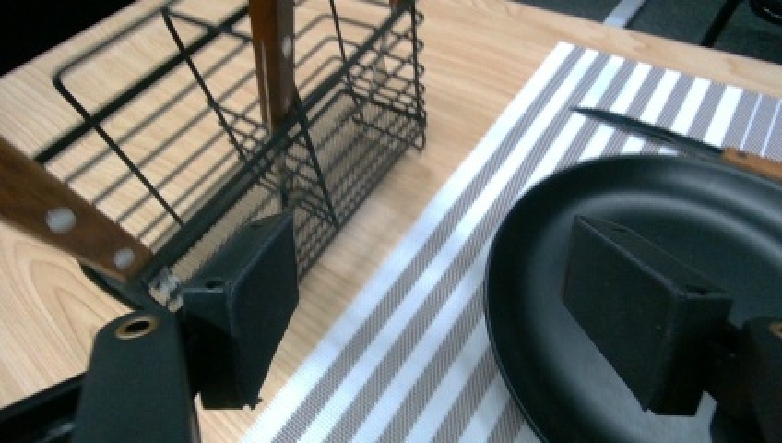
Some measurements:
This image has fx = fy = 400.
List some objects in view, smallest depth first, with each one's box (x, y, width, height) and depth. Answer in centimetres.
1. knife with wooden handle: [0, 137, 151, 144]; 9.3 cm
2. knife with wooden handle: [249, 0, 48, 133]; 12.9 cm
3. striped placemat: [245, 42, 537, 399]; 22.9 cm
4. black plate: [485, 157, 297, 286]; 24.1 cm
5. knife with wooden handle: [572, 107, 210, 74]; 26.8 cm

